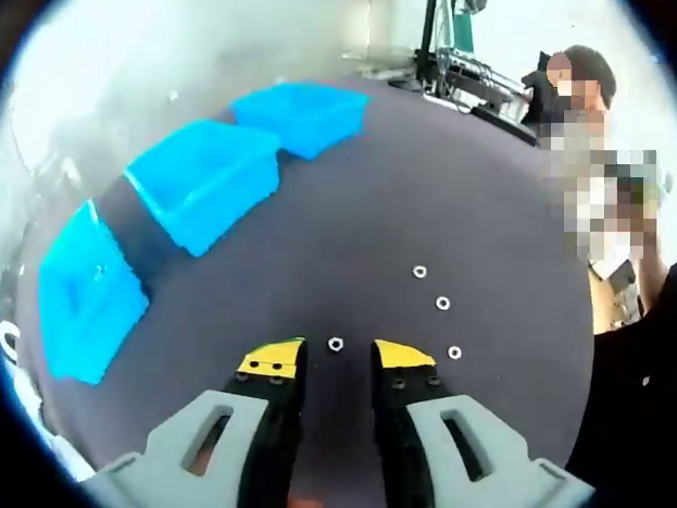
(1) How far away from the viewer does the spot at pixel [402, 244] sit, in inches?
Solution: 7.1 in
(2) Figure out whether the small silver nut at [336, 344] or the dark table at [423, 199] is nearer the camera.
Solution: the small silver nut
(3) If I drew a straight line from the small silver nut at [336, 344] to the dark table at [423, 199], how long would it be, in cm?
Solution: 16.0 cm
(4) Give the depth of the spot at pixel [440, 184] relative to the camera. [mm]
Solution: 232 mm
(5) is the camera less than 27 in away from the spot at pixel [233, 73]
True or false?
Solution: true
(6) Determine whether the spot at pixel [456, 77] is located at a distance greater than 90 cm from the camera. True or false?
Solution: false
